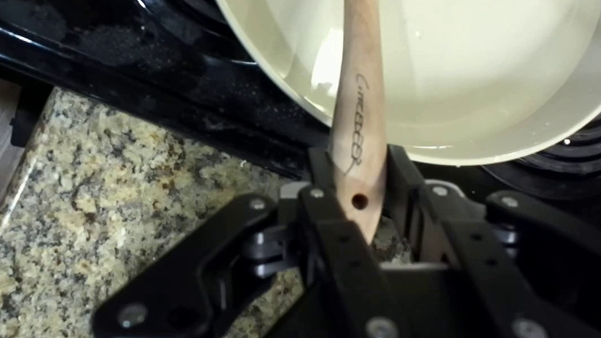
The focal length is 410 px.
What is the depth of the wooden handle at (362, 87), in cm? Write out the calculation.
Real size ≈ 1.9 cm
Edges: (339, 87), (383, 87)
Apparent size = 383 - 339 = 44 px
Distance = focal length · real size / apparent size = 410 · 1.9 / 44 = 17.7 cm
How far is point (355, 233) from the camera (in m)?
0.10
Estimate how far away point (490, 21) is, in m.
0.27
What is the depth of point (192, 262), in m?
0.10
